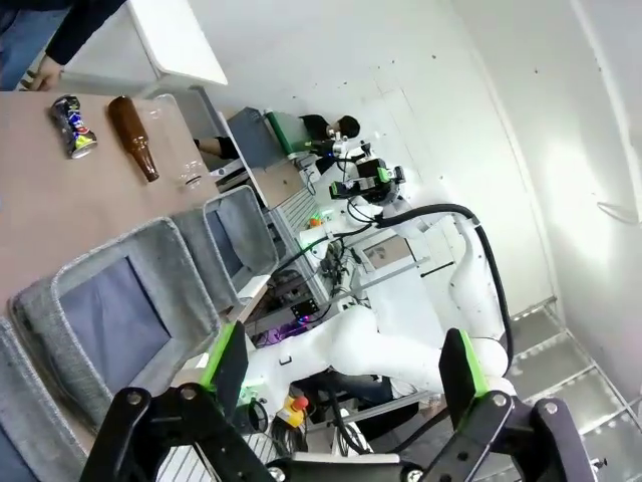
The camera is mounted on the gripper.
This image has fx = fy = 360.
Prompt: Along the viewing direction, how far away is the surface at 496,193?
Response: 343.7 centimetres.

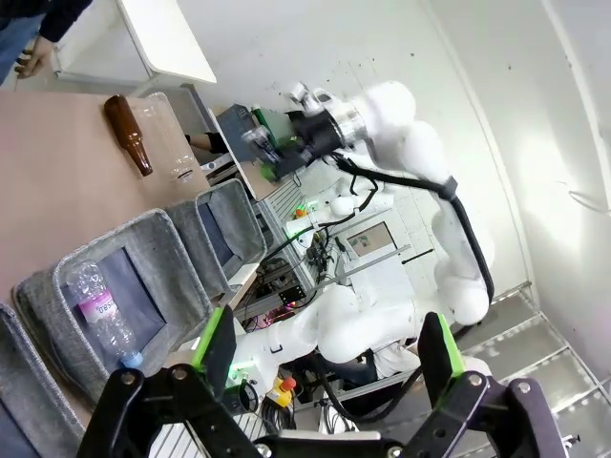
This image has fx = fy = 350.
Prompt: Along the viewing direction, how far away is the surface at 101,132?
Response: 62.2 centimetres.

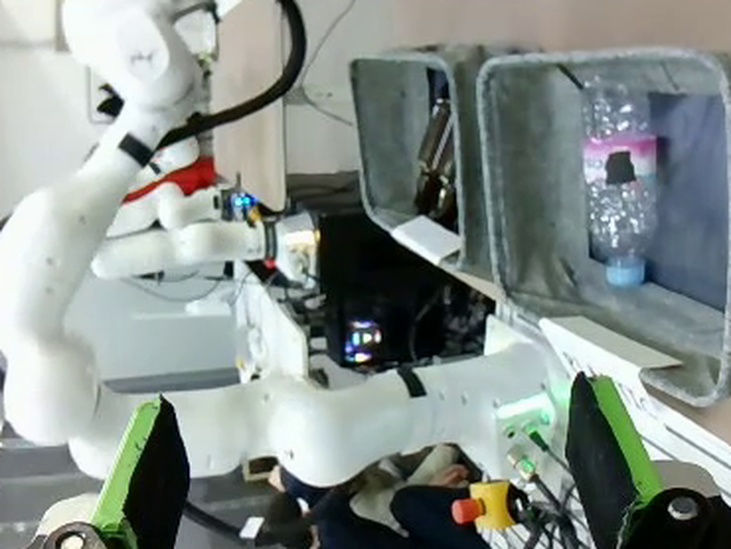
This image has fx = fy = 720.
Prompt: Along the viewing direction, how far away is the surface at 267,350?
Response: 237.4 centimetres.

